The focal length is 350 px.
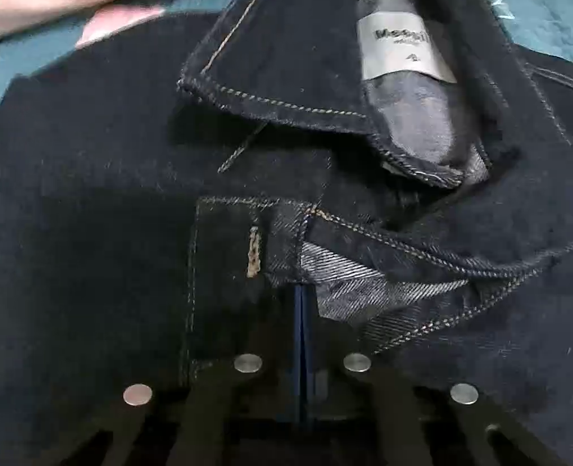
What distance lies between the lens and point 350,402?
0.234 feet

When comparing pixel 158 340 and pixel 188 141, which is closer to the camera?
pixel 158 340

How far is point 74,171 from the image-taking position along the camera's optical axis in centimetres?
12.7

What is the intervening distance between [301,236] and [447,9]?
157 millimetres

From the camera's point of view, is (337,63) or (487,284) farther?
(337,63)

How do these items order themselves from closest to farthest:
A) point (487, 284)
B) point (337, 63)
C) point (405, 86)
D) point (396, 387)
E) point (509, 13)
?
1. point (396, 387)
2. point (487, 284)
3. point (337, 63)
4. point (405, 86)
5. point (509, 13)

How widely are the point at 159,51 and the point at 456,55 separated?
152 mm

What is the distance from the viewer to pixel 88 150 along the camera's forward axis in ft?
0.428

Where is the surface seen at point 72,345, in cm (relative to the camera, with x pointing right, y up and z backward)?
(-7.5, -4.1, -10.1)

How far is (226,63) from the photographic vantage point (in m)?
0.100

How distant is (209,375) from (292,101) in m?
0.086

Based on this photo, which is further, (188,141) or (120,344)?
(188,141)

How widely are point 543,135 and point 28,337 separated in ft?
0.791

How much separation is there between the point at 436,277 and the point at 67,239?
0.135m

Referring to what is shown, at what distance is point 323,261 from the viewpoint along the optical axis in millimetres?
113

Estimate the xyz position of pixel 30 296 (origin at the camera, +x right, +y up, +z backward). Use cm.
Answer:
(-9.9, -2.7, -10.5)

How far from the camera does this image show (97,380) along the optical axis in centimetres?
9.8

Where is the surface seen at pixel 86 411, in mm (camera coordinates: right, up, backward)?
(-69, -63, -93)

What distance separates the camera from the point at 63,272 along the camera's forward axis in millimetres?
111

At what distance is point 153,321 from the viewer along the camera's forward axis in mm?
109

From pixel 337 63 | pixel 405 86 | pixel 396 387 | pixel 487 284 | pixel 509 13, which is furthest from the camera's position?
pixel 509 13

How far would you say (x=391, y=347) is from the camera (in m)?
0.106

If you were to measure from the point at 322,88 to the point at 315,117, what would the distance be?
0.015m
